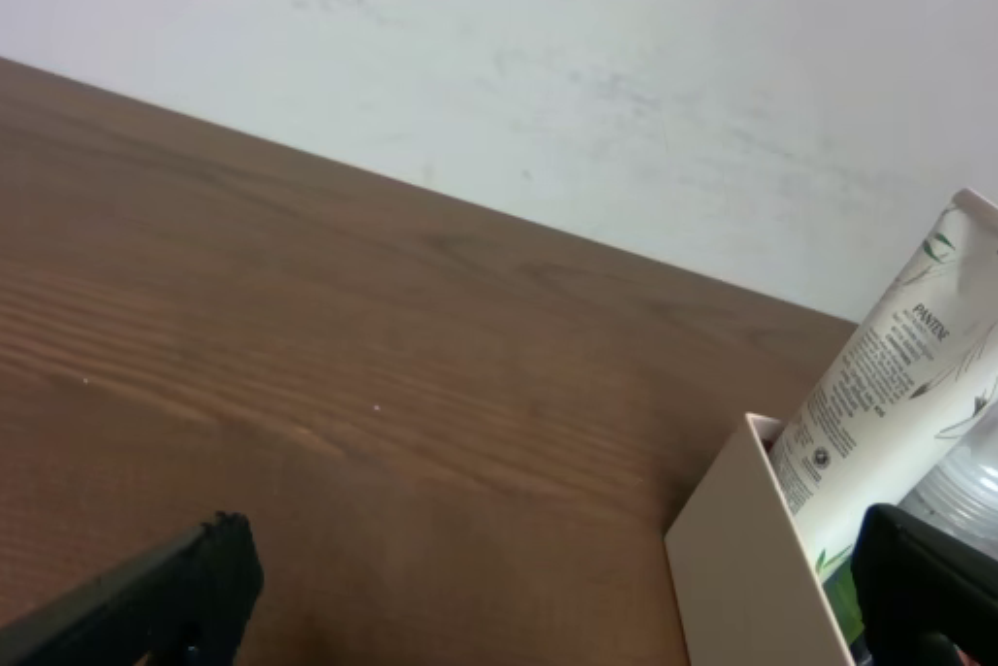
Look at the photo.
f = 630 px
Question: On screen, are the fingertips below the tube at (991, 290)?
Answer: yes

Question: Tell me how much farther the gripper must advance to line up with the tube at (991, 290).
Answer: 11.8 centimetres

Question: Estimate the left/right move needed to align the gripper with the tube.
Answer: 14.8 centimetres right

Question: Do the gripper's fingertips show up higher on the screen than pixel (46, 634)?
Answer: yes

